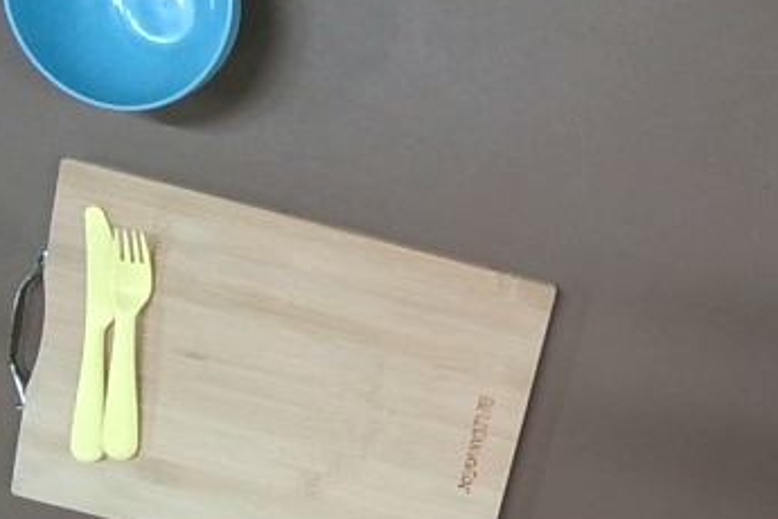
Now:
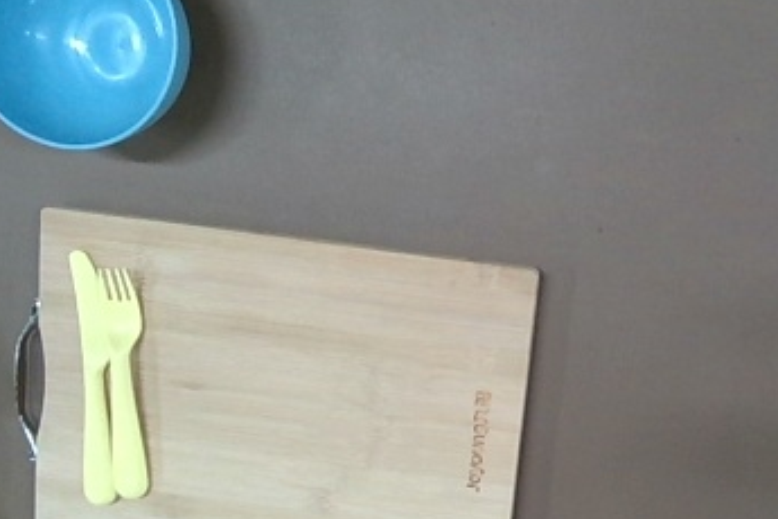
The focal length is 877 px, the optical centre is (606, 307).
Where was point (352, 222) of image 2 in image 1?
[378, 214]
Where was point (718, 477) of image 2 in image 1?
[700, 505]
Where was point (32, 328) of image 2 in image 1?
[36, 276]
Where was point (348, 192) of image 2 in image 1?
[378, 185]
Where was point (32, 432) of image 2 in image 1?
[22, 380]
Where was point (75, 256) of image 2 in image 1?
[91, 211]
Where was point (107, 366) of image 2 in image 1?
[110, 325]
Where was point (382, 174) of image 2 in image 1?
[414, 172]
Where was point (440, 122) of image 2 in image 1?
[479, 129]
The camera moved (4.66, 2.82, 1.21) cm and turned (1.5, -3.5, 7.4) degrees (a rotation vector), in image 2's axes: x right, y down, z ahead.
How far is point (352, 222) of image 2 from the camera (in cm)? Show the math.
Match in image 1: (378, 214)
Lens distortion: small
Corrected for the turn = (378, 214) rotated by (-1.5, 3.5, -7.4) degrees = (426, 264)
Shift in x = 426 - 352 = 74 px
Pixels from centre = 426 - 606 = -180 px
Depth = (focal length × move right - pixels from centre × move ahead) / shift = (877 × 4.66 - (-180) × 1.21) / 74 = (4086.82 - (-217.8)) / 74 = 4304.62 / 74 = 58.2 cm
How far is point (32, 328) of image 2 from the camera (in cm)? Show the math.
Match in image 1: (36, 276)
Lens distortion: small
Corrected for the turn = (36, 276) rotated by (-1.5, 3.5, -7.4) degrees = (111, 367)
Shift in x = 111 - 32 = 79 px
Pixels from centre = 111 - 606 = -495 px
Depth = (focal length × move right - pixels from centre × move ahead) / shift = (877 × 4.66 - (-495) × 1.21) / 79 = (4086.82 - (-598.95)) / 79 = 4685.77 / 79 = 59.3 cm
